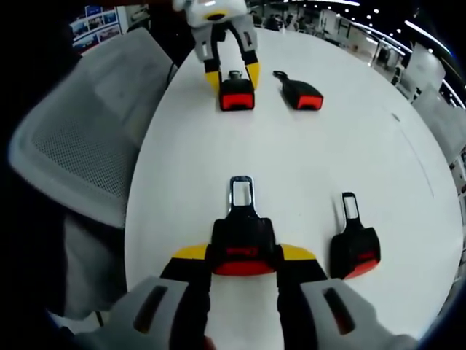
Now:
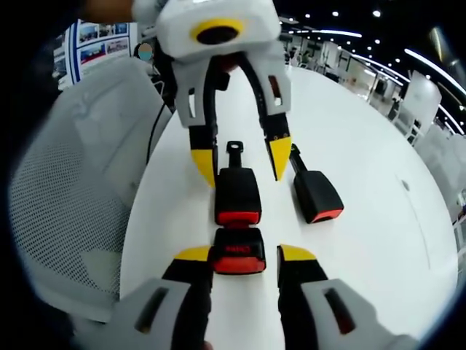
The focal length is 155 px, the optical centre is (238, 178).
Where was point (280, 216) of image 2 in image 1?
[272, 106]
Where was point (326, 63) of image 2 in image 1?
[325, 29]
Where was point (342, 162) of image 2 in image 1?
[327, 85]
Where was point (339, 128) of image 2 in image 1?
[326, 68]
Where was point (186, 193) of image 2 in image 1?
[197, 101]
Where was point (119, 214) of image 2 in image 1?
[140, 129]
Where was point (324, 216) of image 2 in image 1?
[307, 102]
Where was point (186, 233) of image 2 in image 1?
[198, 120]
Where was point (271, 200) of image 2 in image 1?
[264, 98]
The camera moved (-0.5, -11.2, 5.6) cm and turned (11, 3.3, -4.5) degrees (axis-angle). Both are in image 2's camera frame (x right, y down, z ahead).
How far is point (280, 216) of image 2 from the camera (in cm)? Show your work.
Match in image 1: (272, 106)
Lens distortion: too large to triangulate
Estimated depth ~ 18.3 cm
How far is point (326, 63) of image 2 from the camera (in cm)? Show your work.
Match in image 1: (325, 29)
Lens distortion: too large to triangulate
Estimated depth ~ 323.1 cm
